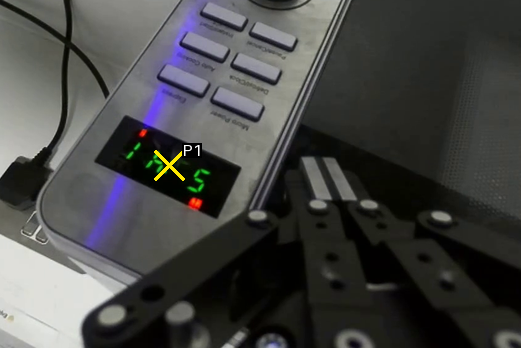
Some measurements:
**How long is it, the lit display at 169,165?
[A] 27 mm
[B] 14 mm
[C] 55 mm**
C

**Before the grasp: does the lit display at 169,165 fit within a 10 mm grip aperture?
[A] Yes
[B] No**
B

